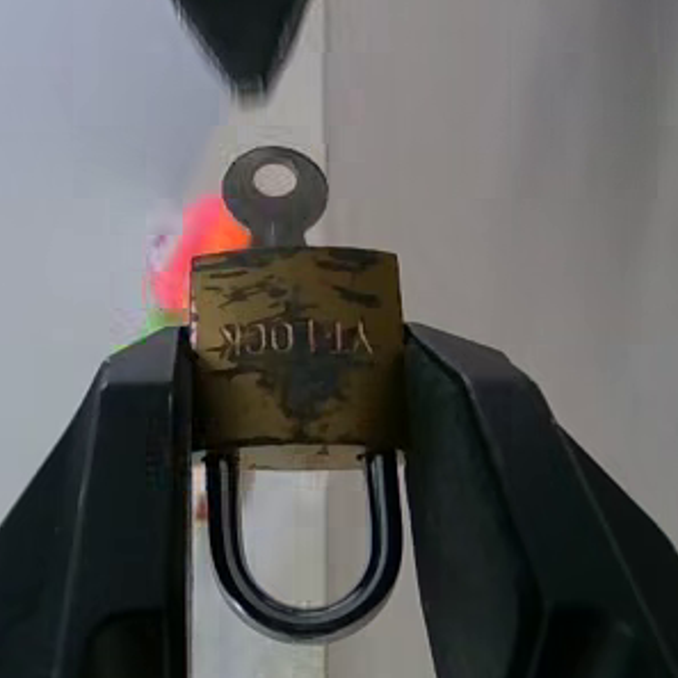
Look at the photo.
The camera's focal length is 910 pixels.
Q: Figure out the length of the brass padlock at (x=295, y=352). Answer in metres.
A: ~0.057 m
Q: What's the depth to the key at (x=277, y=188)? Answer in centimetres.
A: ~11.2 cm
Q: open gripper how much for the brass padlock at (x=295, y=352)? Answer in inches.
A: ~0.9 in
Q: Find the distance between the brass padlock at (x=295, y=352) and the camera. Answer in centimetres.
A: ~8.8 cm
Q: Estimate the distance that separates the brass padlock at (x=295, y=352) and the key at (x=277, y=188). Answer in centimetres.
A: ~3.0 cm
